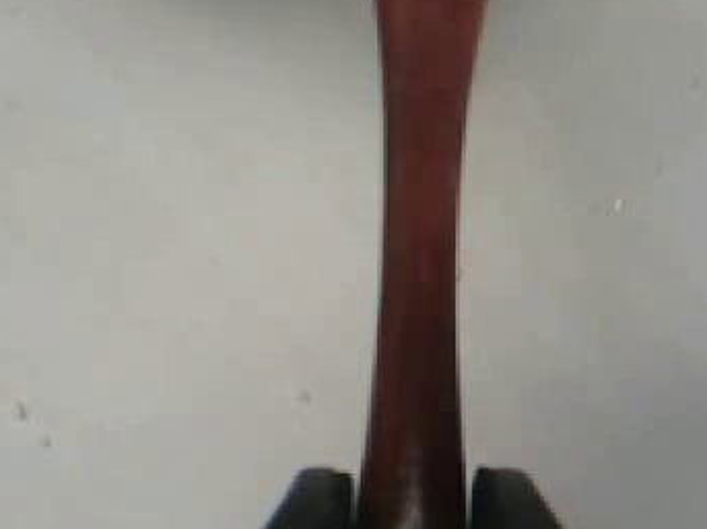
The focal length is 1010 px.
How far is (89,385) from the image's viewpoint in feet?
0.80

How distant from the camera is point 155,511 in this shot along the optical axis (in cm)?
26.8

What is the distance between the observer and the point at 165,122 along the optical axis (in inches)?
8.59

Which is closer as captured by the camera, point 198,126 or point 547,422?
point 198,126

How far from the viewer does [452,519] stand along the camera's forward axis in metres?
0.11

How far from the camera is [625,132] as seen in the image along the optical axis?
25.7 cm

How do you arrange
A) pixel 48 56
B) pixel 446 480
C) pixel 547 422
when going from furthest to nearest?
pixel 547 422 → pixel 48 56 → pixel 446 480

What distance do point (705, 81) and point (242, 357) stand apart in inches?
5.42

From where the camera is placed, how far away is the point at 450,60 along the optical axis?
9.8cm

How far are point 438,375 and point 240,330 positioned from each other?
0.15 meters

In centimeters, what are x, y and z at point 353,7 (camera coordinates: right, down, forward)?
(0.0, -5.5, 21.9)

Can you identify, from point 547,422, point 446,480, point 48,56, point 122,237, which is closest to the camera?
point 446,480

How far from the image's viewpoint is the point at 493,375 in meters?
0.28

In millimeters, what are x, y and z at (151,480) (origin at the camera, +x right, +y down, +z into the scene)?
(-51, 55, 262)

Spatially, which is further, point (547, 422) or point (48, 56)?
point (547, 422)

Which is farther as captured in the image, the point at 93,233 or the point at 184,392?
the point at 184,392

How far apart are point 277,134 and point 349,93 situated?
19mm

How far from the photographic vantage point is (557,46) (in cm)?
23.9

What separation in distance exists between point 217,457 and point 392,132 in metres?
0.18

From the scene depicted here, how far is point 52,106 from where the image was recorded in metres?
0.21

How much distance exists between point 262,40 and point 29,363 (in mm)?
90

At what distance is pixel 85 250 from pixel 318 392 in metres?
0.07

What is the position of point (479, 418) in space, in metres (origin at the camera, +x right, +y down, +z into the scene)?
(0.036, 0.044, 0.289)
